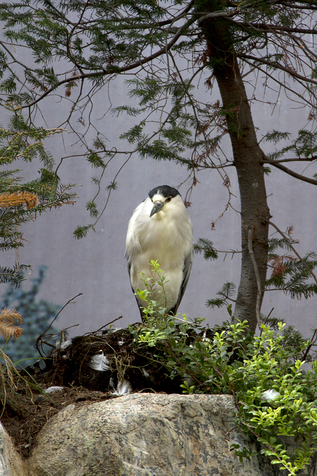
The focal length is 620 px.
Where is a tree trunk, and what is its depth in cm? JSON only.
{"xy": [242, 167], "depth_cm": 228.4}
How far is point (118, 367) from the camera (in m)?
1.882
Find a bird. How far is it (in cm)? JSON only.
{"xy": [160, 246], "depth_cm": 231.8}
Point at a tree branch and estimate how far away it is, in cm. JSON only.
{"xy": [115, 68], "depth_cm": 198.2}
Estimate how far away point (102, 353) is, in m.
1.941
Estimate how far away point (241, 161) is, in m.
2.285
